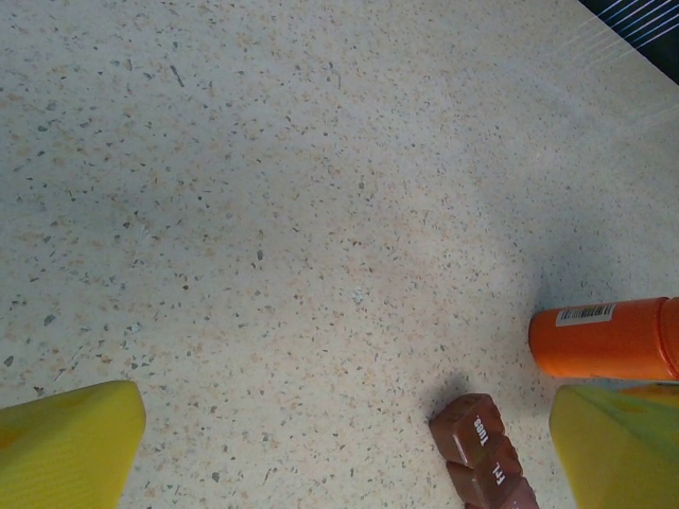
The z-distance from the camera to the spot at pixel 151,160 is 19.8 cm.
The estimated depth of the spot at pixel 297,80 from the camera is 25.5 cm.
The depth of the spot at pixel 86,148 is 18.4 cm.
